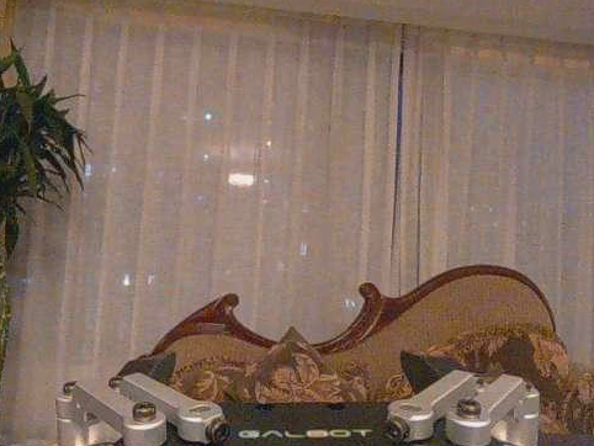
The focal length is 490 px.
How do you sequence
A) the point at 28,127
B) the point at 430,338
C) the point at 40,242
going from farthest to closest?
1. the point at 40,242
2. the point at 430,338
3. the point at 28,127

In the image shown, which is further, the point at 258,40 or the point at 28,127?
the point at 258,40

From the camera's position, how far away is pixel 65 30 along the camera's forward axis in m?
2.503

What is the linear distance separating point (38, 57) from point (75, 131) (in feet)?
2.972

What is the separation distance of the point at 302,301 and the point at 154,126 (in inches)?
47.45

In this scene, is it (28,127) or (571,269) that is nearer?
(28,127)

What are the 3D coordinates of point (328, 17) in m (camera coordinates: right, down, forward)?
(0.168, -1.122, 2.739)

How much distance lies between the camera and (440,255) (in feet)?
8.981

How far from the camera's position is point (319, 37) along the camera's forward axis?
271.8cm

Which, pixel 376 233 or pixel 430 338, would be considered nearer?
pixel 430 338

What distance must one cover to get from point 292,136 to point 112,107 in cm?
95.4

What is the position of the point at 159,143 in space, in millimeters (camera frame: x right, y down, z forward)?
(-720, -414, 2526)

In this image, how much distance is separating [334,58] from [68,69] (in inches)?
55.61

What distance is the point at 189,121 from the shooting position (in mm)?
2559

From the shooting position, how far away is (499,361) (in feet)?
5.799

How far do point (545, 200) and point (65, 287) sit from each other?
2667 mm

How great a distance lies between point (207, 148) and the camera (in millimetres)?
2560

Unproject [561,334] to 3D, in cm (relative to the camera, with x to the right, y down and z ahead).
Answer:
(147.7, 62.8, 277.9)

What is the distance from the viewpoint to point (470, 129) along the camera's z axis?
283.6 cm

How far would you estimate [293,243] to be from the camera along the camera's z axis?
2587 millimetres

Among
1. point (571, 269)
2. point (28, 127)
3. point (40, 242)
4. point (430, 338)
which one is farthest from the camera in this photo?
point (571, 269)

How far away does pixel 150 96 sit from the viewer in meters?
2.543

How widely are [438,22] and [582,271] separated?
1604mm
